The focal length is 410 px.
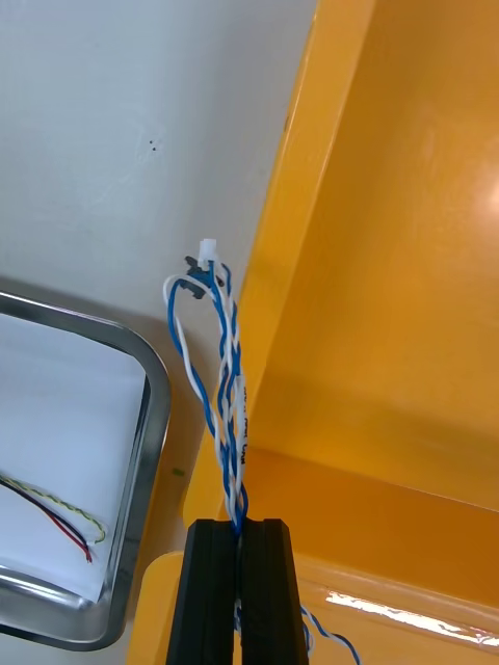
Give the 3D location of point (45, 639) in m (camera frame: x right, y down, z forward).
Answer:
(-0.138, 0.218, 0.287)

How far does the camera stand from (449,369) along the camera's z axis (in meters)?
0.218

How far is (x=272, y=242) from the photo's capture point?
14.0 centimetres

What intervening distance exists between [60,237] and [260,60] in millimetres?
131

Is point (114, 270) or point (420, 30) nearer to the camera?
point (420, 30)

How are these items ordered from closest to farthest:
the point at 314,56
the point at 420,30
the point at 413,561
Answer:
the point at 314,56 → the point at 420,30 → the point at 413,561

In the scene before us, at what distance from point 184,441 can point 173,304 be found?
8.8 cm

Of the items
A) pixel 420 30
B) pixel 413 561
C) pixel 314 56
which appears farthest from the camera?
pixel 413 561

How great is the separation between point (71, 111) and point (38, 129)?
19mm

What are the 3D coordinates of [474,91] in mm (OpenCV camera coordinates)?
(101, -103, 174)

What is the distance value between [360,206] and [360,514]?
162 mm

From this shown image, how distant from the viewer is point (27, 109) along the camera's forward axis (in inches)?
7.72

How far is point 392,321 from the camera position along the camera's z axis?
213mm

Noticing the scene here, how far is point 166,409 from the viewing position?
22.3 cm

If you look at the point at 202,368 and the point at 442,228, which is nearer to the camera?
the point at 442,228

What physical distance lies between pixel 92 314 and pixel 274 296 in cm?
12.2

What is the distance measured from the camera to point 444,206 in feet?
0.627

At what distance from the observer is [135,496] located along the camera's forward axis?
0.246 meters

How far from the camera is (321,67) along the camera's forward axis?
0.401 feet

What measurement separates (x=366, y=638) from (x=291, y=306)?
25.5 cm

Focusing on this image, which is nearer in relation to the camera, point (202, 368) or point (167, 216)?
point (167, 216)

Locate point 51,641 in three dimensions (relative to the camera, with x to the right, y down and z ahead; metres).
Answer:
(-0.134, 0.219, 0.287)

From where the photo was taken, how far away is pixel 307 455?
0.807ft
